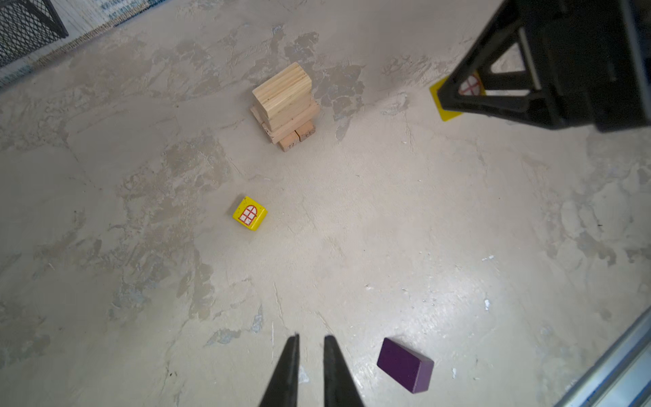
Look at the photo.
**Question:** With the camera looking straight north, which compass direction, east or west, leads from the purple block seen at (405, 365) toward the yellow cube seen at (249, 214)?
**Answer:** west

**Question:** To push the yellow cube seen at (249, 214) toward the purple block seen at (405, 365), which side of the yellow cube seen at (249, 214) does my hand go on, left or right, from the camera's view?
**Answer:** left

